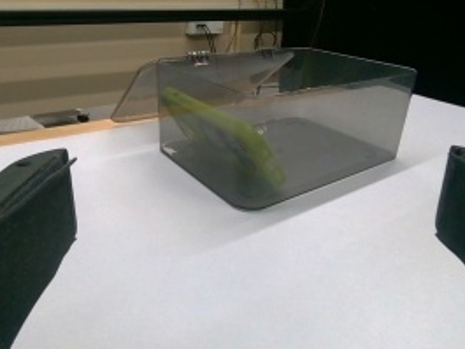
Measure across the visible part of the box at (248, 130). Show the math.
Actual size ~ 25.3 cm
Endpoints: (160, 134), (402, 124)
Size in the image = sqrt((402 - 160)**2 + (134 - 124)**2) = 242 px
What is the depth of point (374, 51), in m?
1.59
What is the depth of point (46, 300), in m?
0.22
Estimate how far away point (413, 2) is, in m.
1.40
